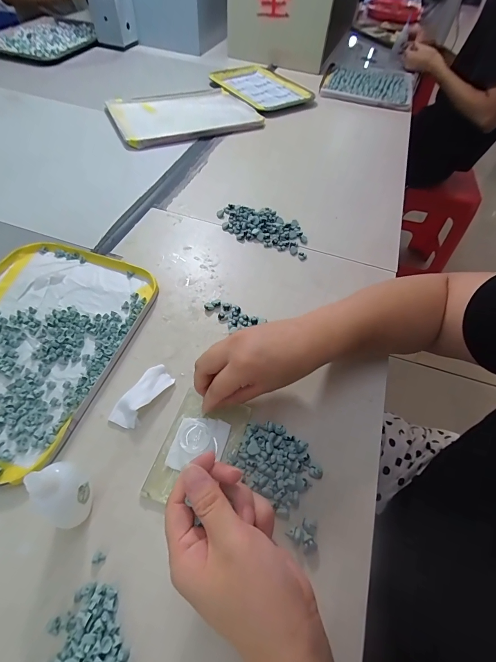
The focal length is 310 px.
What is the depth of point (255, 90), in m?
0.799
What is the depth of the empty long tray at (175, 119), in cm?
69.7
